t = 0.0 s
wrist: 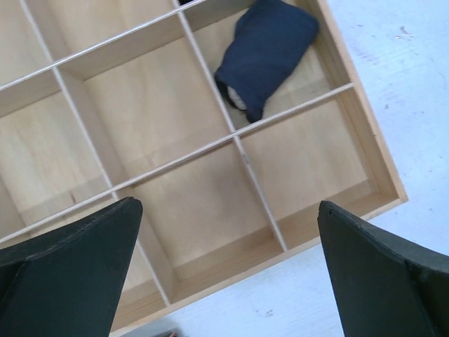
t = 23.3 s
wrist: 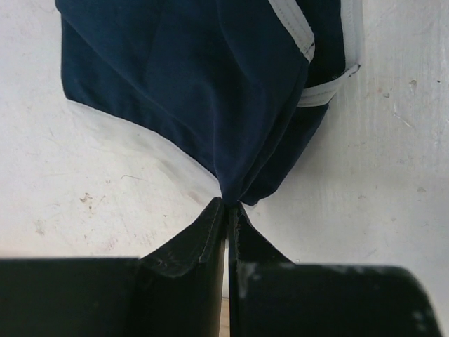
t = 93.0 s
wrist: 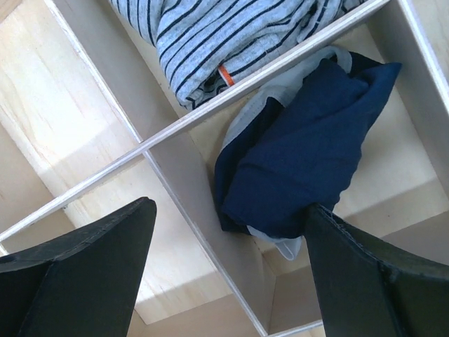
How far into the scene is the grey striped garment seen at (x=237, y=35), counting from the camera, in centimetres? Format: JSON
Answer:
{"answer_cm": 11.3}
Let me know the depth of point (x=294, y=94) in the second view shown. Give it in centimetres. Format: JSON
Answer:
{"answer_cm": 13.0}
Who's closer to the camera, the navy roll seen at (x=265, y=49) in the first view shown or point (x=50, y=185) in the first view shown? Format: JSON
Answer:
{"answer": "navy roll seen at (x=265, y=49) in the first view shown"}
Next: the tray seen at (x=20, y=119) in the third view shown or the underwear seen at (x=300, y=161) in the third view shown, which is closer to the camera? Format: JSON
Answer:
{"answer": "underwear"}
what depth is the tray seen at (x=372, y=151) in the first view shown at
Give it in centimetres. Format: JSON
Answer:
{"answer_cm": 26.7}
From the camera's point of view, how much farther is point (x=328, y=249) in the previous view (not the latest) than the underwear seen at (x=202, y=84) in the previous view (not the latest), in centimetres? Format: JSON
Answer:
{"answer_cm": 2.9}
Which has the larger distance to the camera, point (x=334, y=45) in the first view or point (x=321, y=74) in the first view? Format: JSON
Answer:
{"answer": "point (x=321, y=74) in the first view"}
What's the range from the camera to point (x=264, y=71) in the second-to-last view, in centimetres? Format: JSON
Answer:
{"answer_cm": 12.8}
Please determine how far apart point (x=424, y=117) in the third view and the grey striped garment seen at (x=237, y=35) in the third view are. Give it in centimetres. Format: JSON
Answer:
{"answer_cm": 8.6}
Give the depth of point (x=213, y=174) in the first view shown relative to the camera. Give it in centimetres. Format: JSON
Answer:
{"answer_cm": 29.8}
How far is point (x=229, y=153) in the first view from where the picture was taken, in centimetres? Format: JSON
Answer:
{"answer_cm": 29.6}
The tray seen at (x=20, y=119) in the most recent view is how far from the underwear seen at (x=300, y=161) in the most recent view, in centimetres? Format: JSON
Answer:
{"answer_cm": 18.1}
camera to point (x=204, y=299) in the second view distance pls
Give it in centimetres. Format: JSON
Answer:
{"answer_cm": 7.5}
